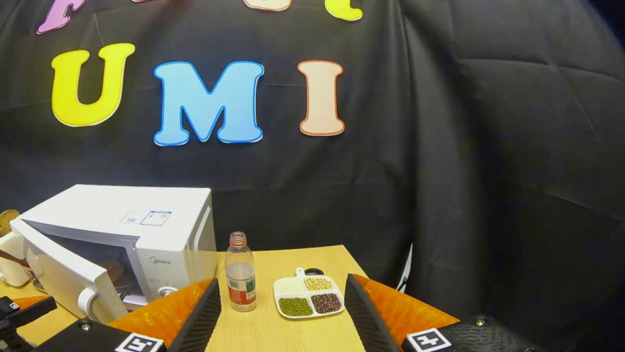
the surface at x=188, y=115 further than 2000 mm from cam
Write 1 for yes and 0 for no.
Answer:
0
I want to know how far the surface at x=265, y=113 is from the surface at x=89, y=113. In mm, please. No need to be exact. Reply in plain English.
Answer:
The estimated distance from the surface at x=89, y=113 to the surface at x=265, y=113 is 591 mm.
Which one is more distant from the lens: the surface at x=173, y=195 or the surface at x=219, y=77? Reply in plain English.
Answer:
Between the surface at x=219, y=77 and the surface at x=173, y=195, the one that lies farther from the camera is the surface at x=219, y=77.
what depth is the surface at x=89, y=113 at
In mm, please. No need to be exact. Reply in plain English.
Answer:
The distance between the lens and the surface at x=89, y=113 is 534 mm.
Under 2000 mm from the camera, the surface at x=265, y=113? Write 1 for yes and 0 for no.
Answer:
1
